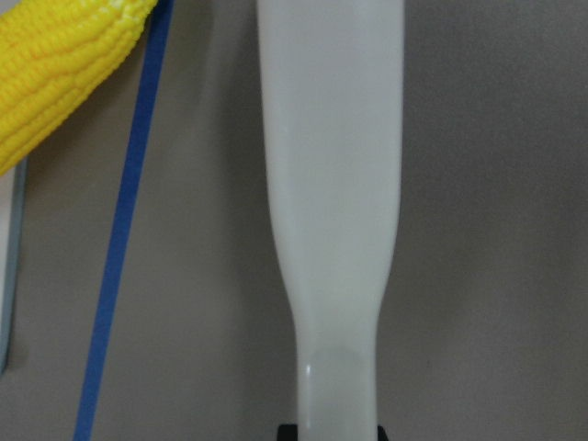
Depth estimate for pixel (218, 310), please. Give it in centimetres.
21.9cm.

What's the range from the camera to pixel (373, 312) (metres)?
Looks like 0.123m.

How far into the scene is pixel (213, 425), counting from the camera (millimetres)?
The camera is 228mm from pixel (213, 425).

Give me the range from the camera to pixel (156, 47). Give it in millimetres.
206mm or so.

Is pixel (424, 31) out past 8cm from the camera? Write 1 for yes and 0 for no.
1

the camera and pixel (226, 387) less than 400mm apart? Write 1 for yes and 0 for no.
1

